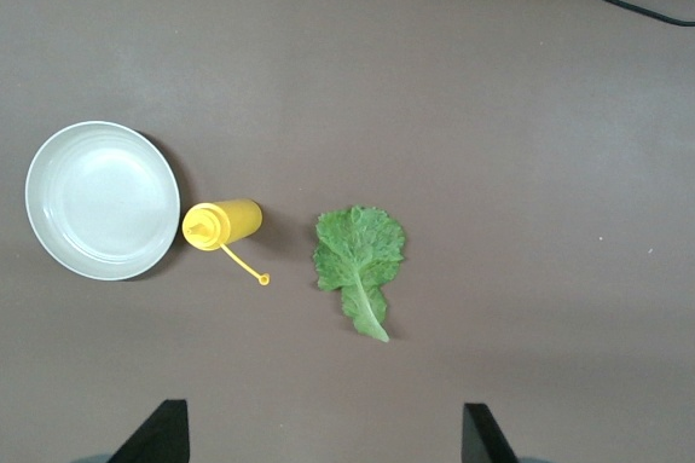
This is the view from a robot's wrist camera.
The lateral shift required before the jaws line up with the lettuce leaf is 13 mm right.
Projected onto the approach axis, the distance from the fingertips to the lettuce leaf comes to 425 mm.
